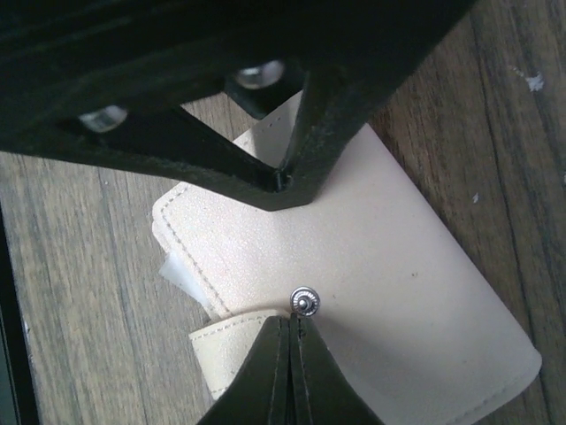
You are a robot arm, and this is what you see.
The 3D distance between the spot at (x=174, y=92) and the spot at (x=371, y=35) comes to 0.025 m.
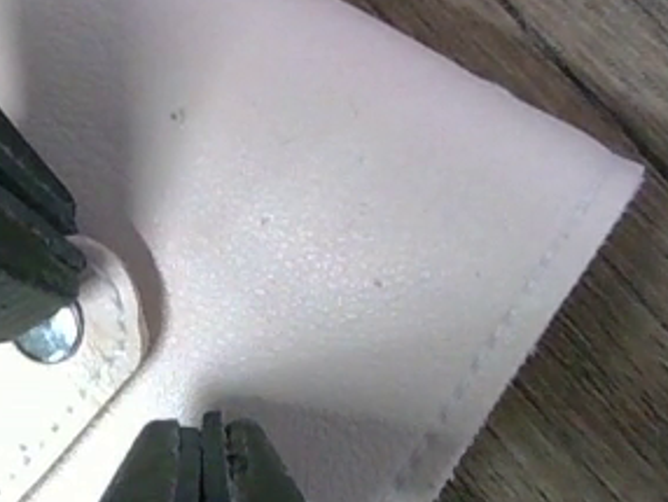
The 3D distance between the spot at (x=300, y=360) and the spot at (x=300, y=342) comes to 0.002 m.
